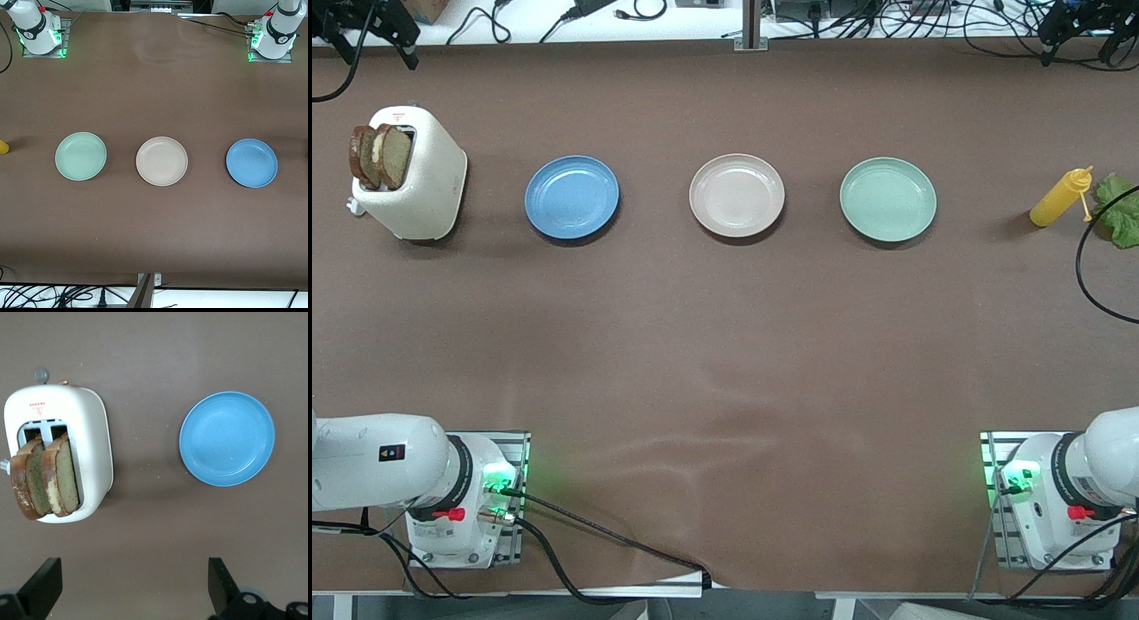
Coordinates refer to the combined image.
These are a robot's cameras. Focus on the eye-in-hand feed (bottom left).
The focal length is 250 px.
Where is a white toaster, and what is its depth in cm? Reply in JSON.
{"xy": [88, 440], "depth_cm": 38.9}
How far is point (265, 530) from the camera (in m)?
0.589
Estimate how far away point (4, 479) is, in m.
0.563
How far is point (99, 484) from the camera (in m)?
0.419
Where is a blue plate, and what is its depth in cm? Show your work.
Location: (226, 438)
Endpoints: (179, 439), (274, 439)
Size in pixels = 274 - 179 = 95 px
Real size: about 20.0 cm
Distance from the camera = focal length * real size / size in pixels = 250 * 20.0 / 95 = 52.6 cm
